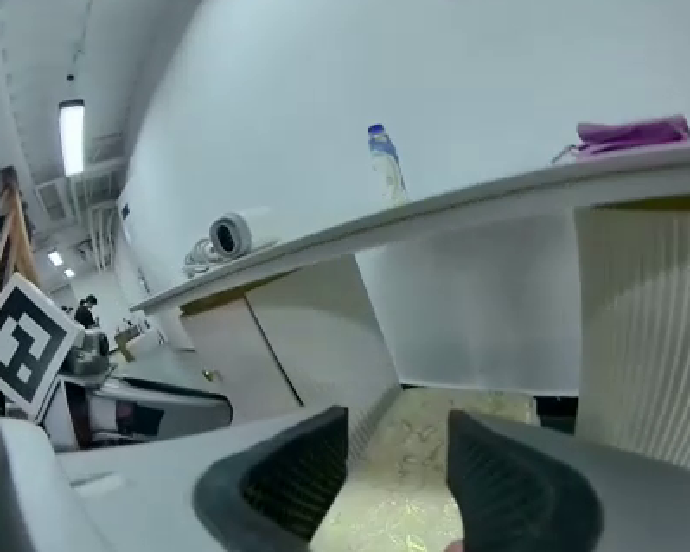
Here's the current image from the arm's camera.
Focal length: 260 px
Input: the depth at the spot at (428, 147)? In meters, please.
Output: 0.625 m
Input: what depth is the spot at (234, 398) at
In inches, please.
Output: 18.7 in
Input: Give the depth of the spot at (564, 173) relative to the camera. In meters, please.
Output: 0.106 m
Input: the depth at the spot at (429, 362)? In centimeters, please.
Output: 87.4 cm
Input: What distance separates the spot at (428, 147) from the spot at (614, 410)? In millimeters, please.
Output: 681 mm
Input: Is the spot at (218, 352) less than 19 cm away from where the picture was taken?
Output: no
